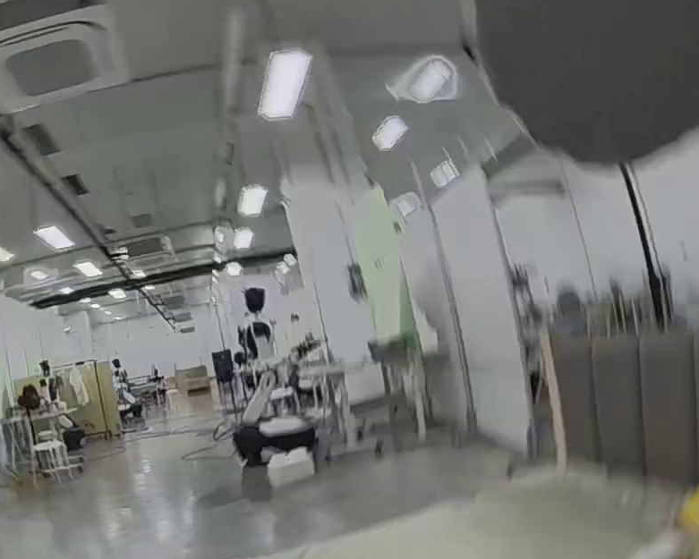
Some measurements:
Q1. By how much does the camera's distance to point x=355, y=48 exceed its distance to point x=423, y=453? Give it in meters.
A1. Roughly 3.71 m.

Q2. Find the real distance, not the image one, between point x=59, y=517 and point x=336, y=124. Give it in meters.
A2. About 5.90 m apart.

Q3. How distant is point x=355, y=48 from point x=423, y=453? Give it in meters.
A3. roughly 5.97 m

Q4. Depth ordering question: point x=215, y=517 in front of point x=336, y=124 relative to the camera? Write 1 for yes and 0 for no.
A4. 1

Q5. Measure the straight-line distance from point x=215, y=517 to point x=205, y=460. Give it in meters.
A5. It comes to 1.88 m.

Q6. distance camera point x=205, y=460
Give it in meters.
A6. It's roughly 4.68 m from the lens.

Q7. Work out how far point x=440, y=436 is from the camera's viewpoint. Give it in meters.
A7. Maybe 4.08 m.

Q8. Along the viewing direction, how far away is point x=59, y=517? Give it in meters.
A8. It's roughly 3.23 m from the lens.

